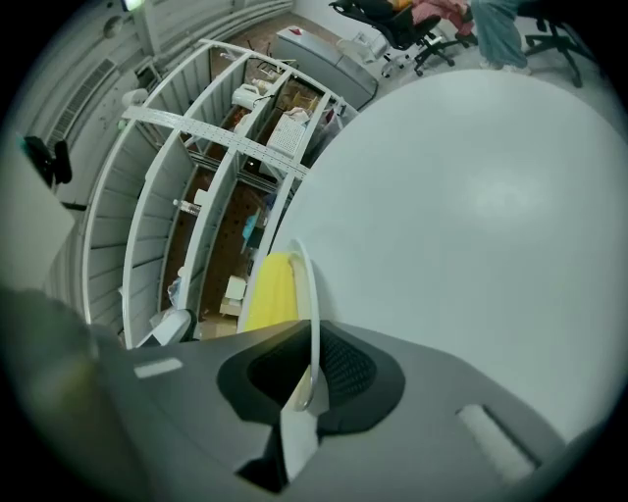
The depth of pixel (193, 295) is 93 centimetres.
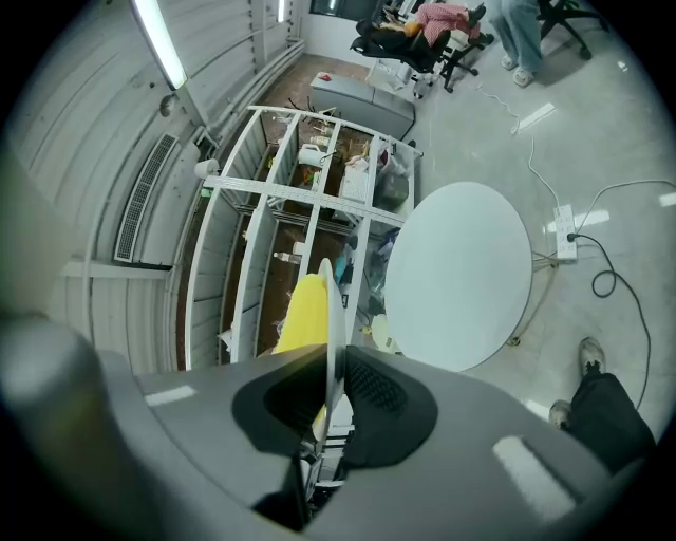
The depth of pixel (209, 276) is 117 centimetres.
